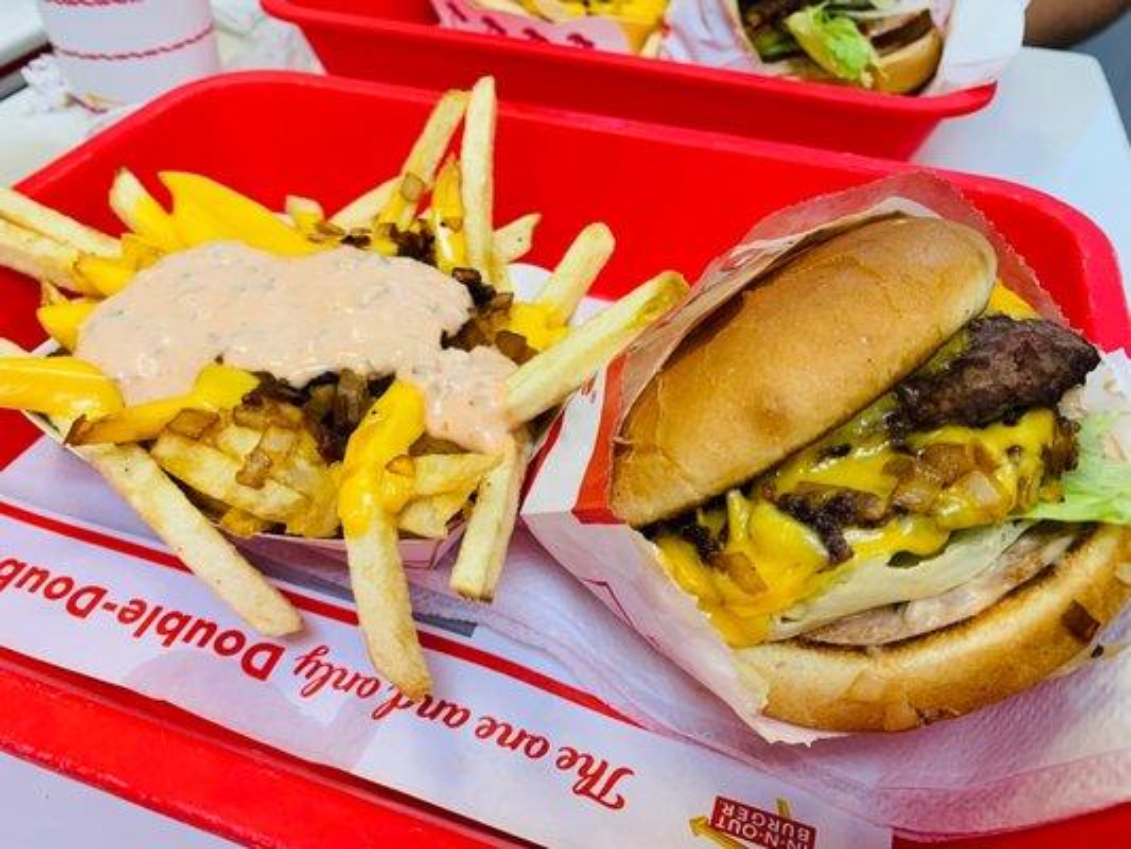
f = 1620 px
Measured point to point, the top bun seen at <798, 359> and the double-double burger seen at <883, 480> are 3.4 cm apart.
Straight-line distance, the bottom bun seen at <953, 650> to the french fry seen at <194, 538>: 17.9 cm.
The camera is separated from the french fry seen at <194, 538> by 39.0 cm.
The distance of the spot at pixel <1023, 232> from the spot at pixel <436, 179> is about 17.9 cm.
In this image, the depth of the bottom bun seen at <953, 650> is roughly 36.0 cm.
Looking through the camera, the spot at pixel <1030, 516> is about 36.2 cm away.
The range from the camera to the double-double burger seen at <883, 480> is 36.4 cm.
